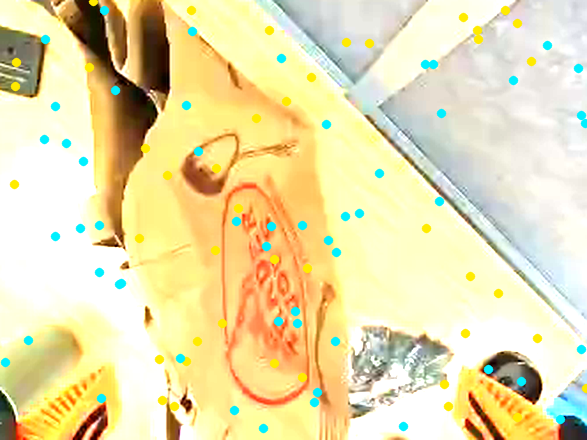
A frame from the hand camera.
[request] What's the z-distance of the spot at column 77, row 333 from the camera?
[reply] Looking through the camera, the spot at column 77, row 333 is about 50.2 cm away.
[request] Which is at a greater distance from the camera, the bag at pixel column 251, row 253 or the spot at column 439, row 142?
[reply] In this photo, of the bag at pixel column 251, row 253 and the spot at column 439, row 142, the more distant one is the spot at column 439, row 142.
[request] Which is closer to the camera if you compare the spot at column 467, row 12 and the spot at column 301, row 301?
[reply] Weighing the spot at column 467, row 12 against the spot at column 301, row 301 for camera distance, the nearer is the spot at column 467, row 12.
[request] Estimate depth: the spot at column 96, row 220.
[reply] The camera is separated from the spot at column 96, row 220 by 20.3 cm.
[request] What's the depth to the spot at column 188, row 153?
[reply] In this image, the depth of the spot at column 188, row 153 is roughly 24.5 cm.
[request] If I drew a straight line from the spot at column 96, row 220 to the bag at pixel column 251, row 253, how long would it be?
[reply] The actual distance between the spot at column 96, row 220 and the bag at pixel column 251, row 253 is close to 15.4 cm.
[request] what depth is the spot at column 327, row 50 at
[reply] The scene depth at the spot at column 327, row 50 is 55.9 cm.
